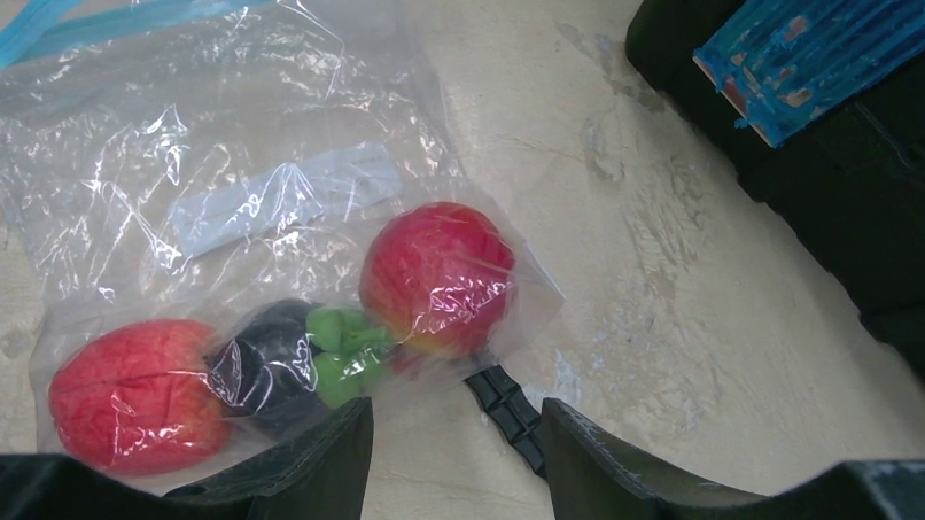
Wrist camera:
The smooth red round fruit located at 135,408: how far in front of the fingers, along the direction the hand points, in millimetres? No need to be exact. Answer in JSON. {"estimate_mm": 23}
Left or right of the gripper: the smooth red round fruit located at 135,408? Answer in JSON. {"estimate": "left"}
